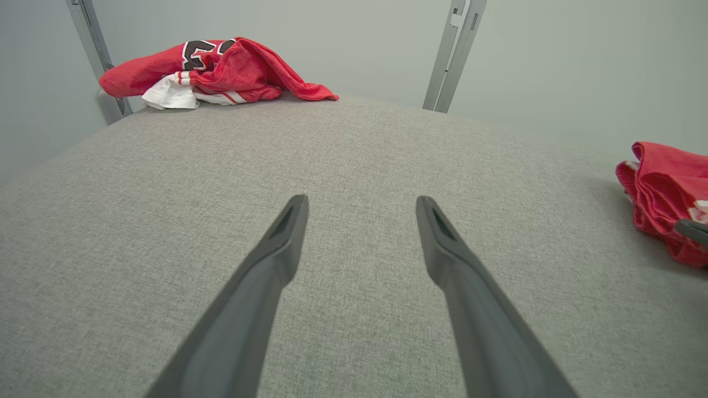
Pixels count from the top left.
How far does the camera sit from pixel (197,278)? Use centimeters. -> It's 18.1cm away.
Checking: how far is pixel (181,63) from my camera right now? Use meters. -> That's 0.342m.
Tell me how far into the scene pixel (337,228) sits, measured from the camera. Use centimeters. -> Somewhere near 22.0cm.
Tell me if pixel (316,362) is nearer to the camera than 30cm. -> Yes.
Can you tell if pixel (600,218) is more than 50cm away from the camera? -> No.
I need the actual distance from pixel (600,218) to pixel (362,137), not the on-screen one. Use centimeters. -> ~26.5cm
